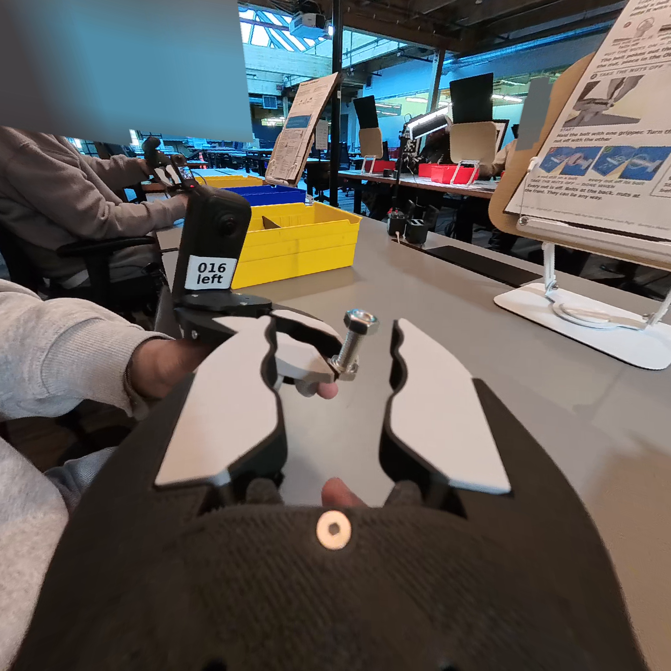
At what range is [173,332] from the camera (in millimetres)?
439

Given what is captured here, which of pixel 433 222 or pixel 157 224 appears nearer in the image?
pixel 433 222

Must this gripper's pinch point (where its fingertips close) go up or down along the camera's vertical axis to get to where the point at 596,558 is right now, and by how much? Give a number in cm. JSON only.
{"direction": "down", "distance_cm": 4.8}

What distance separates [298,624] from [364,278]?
22.31 inches

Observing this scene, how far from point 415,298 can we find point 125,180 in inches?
42.46

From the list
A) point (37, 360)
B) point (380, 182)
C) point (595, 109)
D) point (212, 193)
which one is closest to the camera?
point (212, 193)

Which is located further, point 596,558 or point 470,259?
point 470,259

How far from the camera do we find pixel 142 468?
0.209 feet

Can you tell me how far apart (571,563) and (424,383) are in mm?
49

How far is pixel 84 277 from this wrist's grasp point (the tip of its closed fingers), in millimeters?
1124

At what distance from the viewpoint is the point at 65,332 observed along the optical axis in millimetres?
244

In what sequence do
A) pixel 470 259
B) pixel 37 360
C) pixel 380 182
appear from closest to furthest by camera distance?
pixel 37 360 < pixel 470 259 < pixel 380 182

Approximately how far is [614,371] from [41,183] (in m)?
1.18

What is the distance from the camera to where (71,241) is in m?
0.81

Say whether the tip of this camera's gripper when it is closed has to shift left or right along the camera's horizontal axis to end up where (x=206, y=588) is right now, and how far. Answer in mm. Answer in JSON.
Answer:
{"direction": "left", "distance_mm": 20}

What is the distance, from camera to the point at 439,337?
15.96 inches

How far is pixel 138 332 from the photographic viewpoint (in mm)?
261

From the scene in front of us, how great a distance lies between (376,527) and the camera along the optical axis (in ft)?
0.17

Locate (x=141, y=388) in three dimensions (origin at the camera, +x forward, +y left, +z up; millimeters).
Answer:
(249, 171, -47)

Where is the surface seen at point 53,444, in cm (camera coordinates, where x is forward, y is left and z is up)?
(104.4, 104.4, -40.2)

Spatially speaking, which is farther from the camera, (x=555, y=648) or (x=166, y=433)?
(x=166, y=433)

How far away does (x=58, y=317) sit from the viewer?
0.25 meters

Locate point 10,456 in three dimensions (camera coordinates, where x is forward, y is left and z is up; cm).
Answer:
(22.1, 25.6, -9.5)

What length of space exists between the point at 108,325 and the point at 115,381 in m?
0.06

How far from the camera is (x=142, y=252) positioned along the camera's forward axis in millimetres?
954

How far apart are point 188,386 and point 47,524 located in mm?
234

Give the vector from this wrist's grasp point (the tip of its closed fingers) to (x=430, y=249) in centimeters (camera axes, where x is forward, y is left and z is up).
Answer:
(61.2, -25.6, 22.6)
